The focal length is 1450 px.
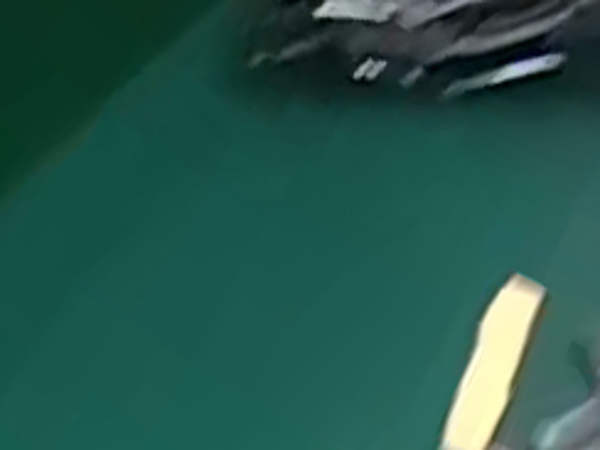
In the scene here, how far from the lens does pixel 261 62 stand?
52.1 centimetres

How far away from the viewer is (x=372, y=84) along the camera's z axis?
0.516 m

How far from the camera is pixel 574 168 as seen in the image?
22.13 inches

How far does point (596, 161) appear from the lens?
55.4 cm

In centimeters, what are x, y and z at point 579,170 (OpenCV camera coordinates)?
(10.9, -2.1, 56.3)

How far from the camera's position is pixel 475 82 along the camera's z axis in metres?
0.508

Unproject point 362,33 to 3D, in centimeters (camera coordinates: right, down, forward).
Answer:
(2.2, -6.6, 49.6)

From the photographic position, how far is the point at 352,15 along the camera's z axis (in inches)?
19.80

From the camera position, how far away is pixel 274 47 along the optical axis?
1.678 feet

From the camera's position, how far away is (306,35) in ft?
1.644

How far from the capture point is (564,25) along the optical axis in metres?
0.496
